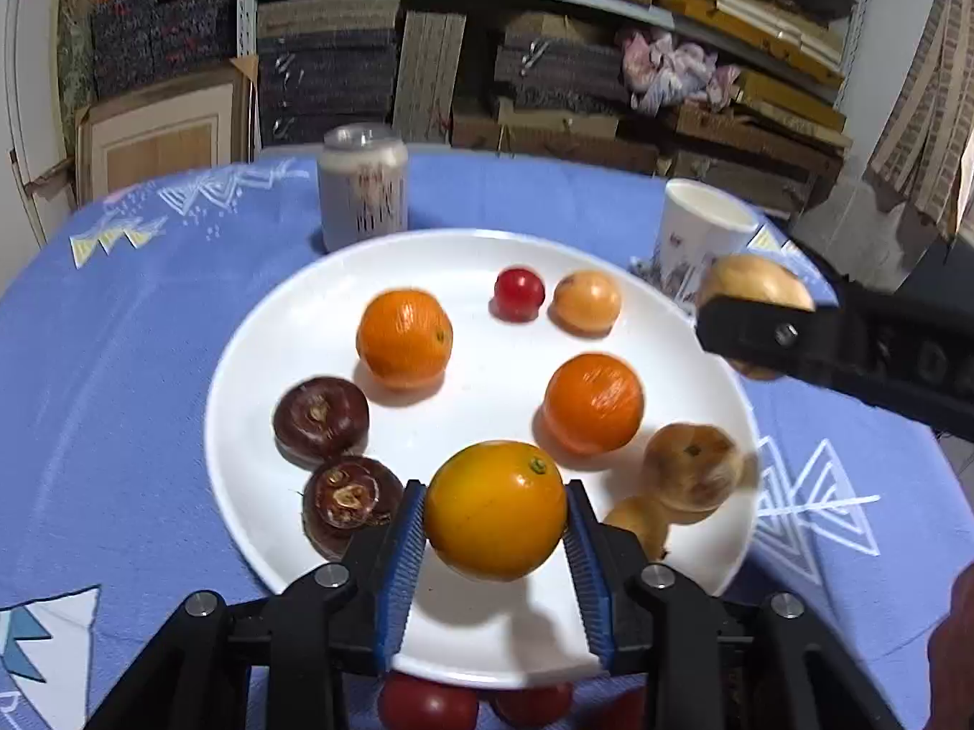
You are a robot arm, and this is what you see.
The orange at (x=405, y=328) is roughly 4 cm across.
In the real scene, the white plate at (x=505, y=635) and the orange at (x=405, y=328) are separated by 13 cm, point to point.
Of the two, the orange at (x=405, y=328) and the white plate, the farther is the orange.
